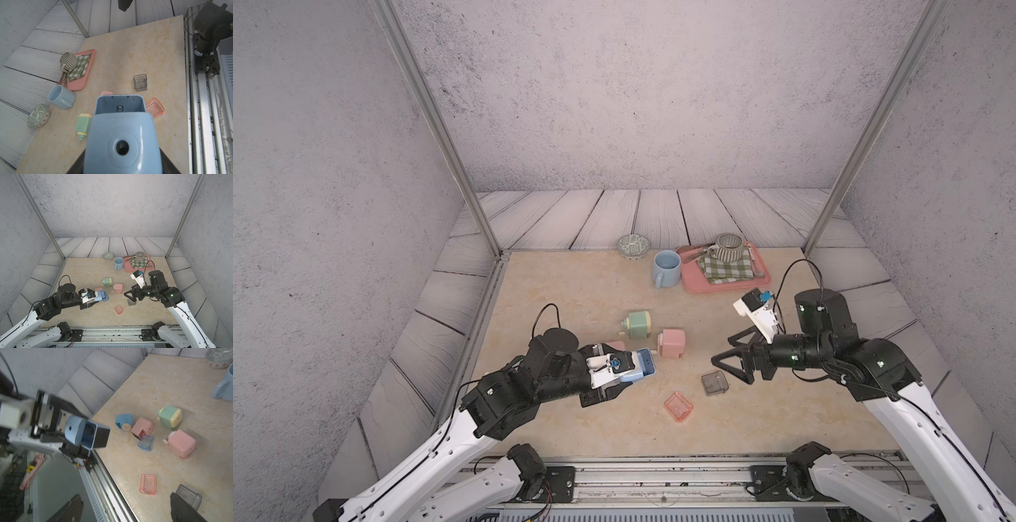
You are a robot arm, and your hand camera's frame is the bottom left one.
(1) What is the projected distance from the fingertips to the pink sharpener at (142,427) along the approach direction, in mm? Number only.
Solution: 331
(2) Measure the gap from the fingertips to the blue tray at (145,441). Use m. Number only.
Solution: 0.356
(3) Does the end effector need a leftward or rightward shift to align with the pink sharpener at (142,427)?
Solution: right
